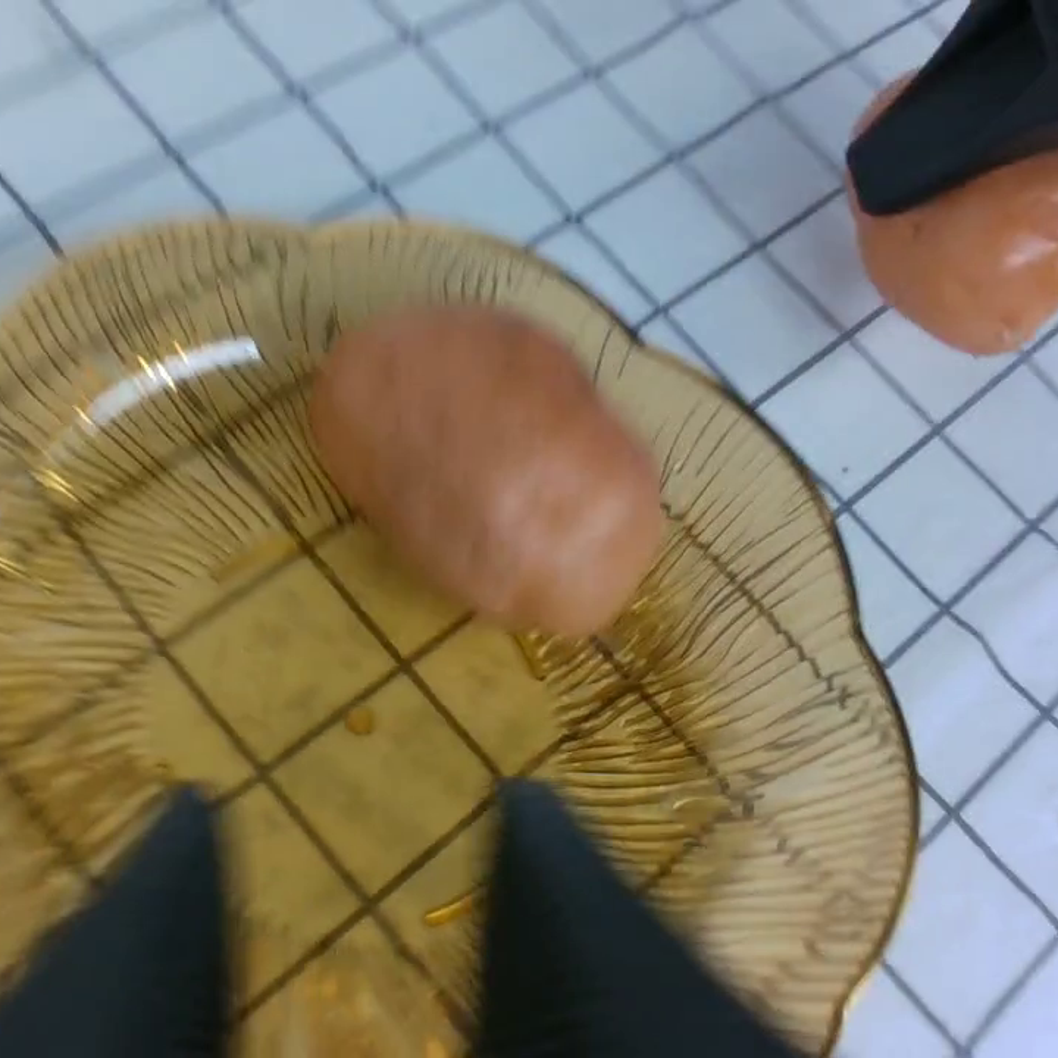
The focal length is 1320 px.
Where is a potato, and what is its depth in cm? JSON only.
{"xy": [484, 460], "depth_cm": 30.1}
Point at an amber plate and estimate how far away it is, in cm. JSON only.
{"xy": [125, 619], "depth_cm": 32.9}
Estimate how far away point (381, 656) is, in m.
0.342
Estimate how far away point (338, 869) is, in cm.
31.6
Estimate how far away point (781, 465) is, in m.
0.344
